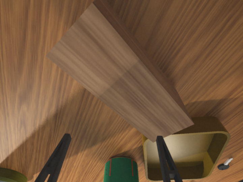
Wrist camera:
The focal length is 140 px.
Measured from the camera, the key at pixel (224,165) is 284mm away.
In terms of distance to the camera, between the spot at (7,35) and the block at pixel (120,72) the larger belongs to the spot at (7,35).
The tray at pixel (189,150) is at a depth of 253mm.
